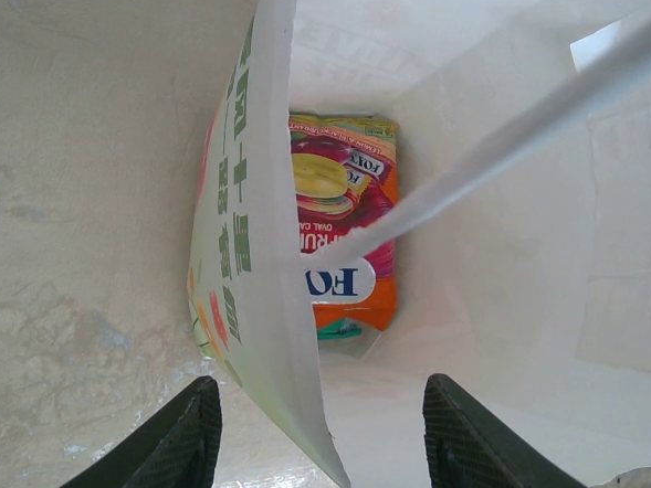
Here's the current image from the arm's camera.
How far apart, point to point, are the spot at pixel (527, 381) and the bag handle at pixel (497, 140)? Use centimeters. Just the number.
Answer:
13
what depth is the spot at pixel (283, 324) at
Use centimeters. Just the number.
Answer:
9
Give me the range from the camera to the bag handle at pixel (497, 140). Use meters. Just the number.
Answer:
0.24
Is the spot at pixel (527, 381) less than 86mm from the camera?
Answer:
nope
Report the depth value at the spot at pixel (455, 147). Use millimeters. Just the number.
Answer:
282
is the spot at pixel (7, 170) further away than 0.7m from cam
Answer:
nope
